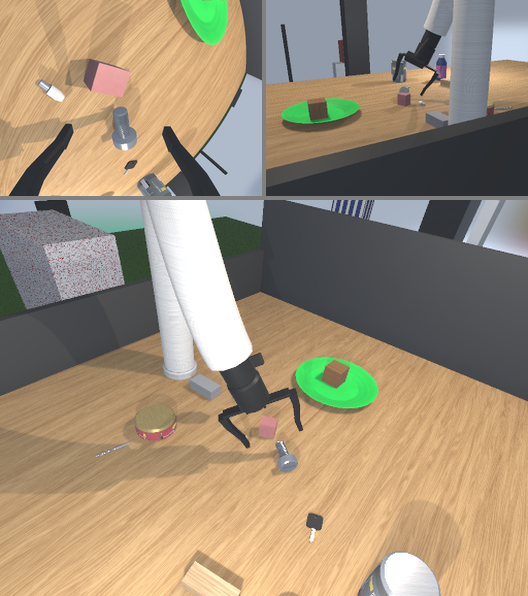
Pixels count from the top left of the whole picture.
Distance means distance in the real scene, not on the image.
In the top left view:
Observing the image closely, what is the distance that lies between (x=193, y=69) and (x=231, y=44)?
0.263 metres

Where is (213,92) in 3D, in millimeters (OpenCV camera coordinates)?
(261, -22, 350)

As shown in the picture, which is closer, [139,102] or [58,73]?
[58,73]

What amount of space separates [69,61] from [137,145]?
20.2 centimetres

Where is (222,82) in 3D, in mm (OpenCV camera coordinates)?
(323, -59, 371)

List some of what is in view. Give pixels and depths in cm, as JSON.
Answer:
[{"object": "can", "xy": [154, 191], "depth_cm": 29.0}, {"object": "block", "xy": [106, 78], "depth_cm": 11.8}, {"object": "key", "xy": [130, 165], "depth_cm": 26.6}, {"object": "plate", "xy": [203, 13], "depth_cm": 19.9}, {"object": "plug", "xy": [51, 90], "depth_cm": 11.8}, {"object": "bolt", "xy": [123, 130], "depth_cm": 17.3}]

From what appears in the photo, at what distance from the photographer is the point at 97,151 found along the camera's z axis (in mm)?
201

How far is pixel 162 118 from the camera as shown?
9.99 inches

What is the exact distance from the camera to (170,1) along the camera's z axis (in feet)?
0.519

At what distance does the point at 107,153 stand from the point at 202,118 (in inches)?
12.74

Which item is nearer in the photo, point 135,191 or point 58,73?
point 58,73

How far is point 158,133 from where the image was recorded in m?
0.268

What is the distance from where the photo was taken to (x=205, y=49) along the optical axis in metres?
0.246

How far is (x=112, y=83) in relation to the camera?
0.123m

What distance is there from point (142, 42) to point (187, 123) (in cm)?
25.9

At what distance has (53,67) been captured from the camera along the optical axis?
0.121m

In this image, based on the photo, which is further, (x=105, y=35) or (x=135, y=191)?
(x=135, y=191)

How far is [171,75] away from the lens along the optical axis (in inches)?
8.61
